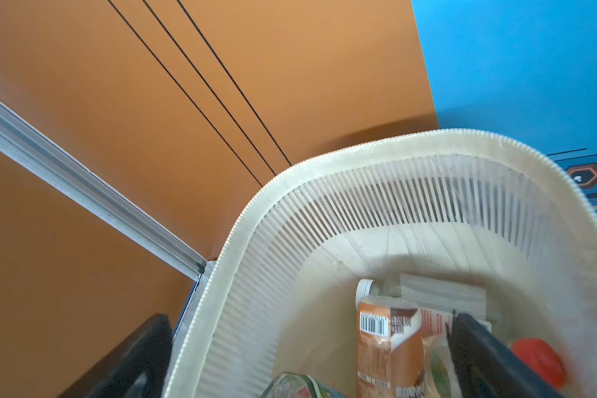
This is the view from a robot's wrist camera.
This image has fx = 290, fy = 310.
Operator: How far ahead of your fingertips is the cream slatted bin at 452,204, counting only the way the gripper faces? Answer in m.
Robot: 0.149 m
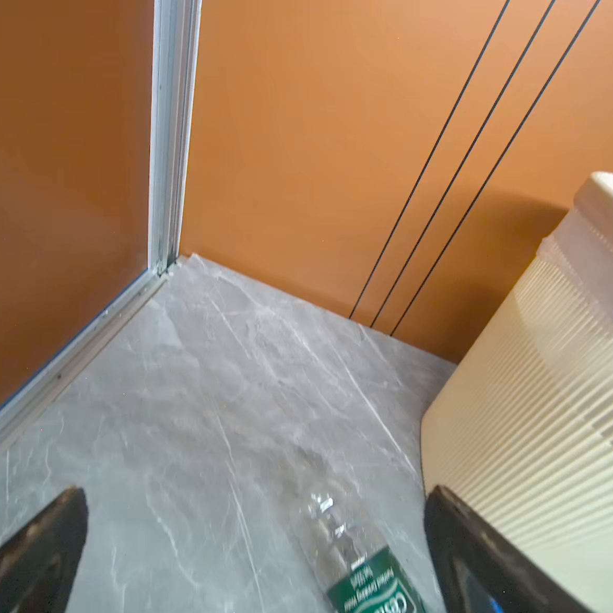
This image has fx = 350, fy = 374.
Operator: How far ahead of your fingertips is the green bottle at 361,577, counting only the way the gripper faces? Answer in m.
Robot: 0.088 m
